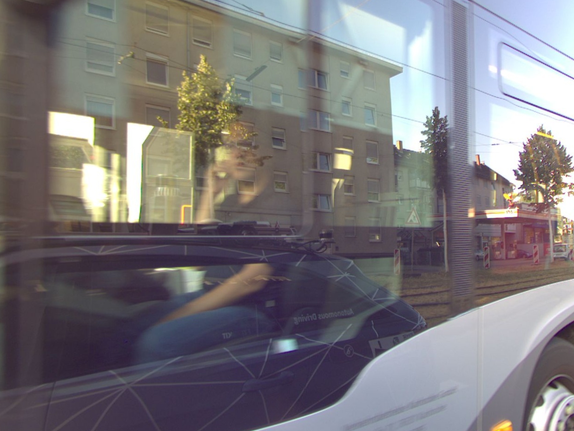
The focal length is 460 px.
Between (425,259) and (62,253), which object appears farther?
(425,259)

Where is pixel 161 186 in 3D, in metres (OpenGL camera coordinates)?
(-0.31, 0.07, -1.19)

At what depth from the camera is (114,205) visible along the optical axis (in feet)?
3.54

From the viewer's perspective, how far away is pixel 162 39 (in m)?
1.17

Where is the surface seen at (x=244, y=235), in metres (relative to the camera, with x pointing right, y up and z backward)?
(-0.15, -0.07, -1.72)

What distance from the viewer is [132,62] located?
3.63ft

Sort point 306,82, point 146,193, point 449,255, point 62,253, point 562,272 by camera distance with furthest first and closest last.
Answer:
1. point 562,272
2. point 449,255
3. point 62,253
4. point 306,82
5. point 146,193

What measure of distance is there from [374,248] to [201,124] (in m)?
3.83

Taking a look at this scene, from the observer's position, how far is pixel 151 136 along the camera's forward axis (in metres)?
1.13

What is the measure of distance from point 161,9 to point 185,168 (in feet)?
1.17

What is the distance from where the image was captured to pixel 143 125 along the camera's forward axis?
115 cm

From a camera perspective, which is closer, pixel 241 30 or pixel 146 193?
pixel 146 193

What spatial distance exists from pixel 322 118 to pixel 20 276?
2589mm

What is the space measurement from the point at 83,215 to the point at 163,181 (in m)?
0.22

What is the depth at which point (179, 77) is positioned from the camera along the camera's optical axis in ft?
3.68

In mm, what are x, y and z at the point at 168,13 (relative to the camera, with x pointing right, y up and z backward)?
(-269, 450, -1111)

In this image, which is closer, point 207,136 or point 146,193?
point 146,193

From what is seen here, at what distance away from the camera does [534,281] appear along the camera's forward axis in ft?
16.2

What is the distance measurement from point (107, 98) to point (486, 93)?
1351 mm

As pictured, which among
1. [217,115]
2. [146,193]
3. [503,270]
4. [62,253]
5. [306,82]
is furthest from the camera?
[503,270]

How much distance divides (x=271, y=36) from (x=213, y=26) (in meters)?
0.21

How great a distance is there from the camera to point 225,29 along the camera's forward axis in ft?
4.06

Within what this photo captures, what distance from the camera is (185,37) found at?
4.01ft
